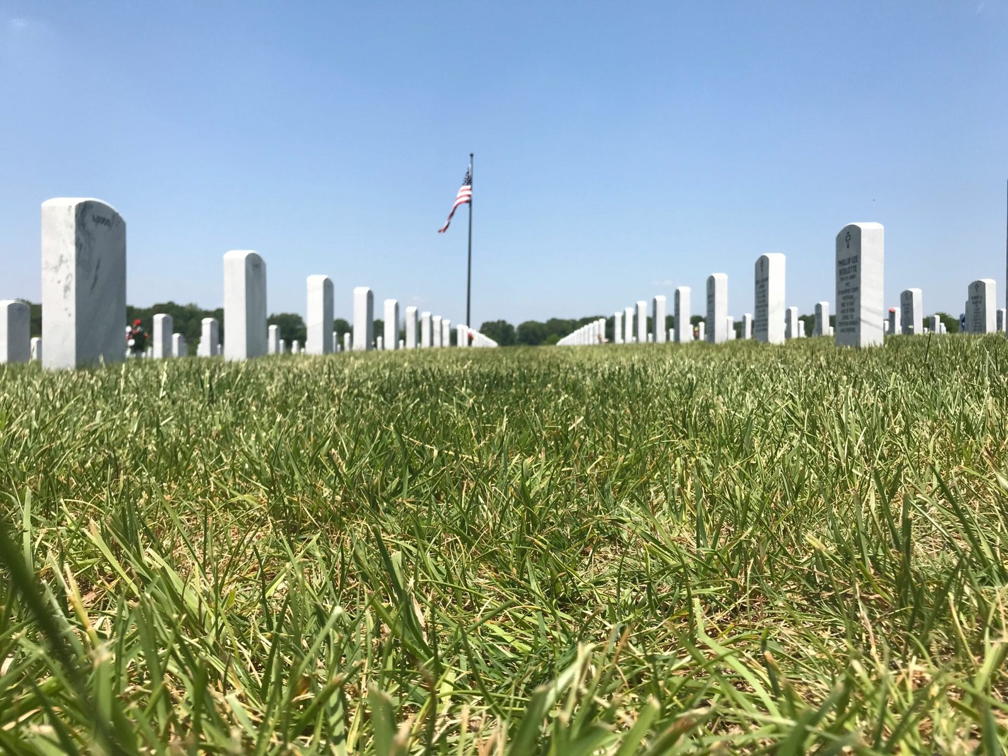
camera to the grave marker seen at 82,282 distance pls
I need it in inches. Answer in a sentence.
The range from the camera to the grave marker seen at 82,282 is 131.3 inches.
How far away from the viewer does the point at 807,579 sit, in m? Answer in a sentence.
From where the picture was taken, the point at 807,579 is about 1.745 meters away.
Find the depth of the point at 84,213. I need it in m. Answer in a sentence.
The point at 84,213 lies at roughly 3.322 meters from the camera.
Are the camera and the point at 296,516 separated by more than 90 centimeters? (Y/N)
Y.
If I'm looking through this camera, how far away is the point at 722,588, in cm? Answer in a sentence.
Measured from the camera, the point at 722,588 is 173.8 centimeters away.
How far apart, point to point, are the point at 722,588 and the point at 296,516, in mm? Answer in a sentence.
Taking depth into account, the point at 722,588 and the point at 296,516 are 891 millimeters apart.
